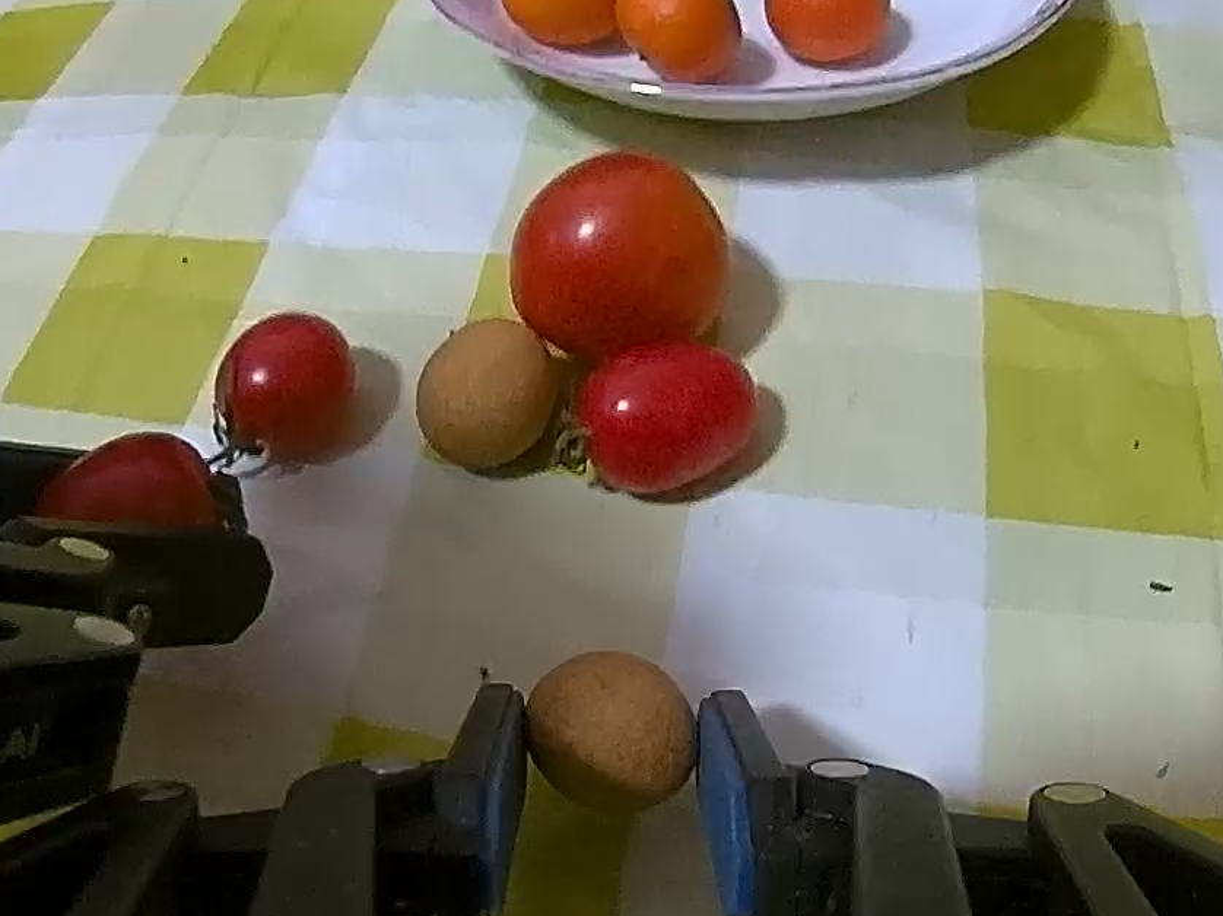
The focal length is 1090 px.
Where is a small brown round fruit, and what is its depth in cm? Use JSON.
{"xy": [610, 731], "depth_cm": 13.9}
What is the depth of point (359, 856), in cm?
8.1
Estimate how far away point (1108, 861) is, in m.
0.076
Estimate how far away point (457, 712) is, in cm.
19.1
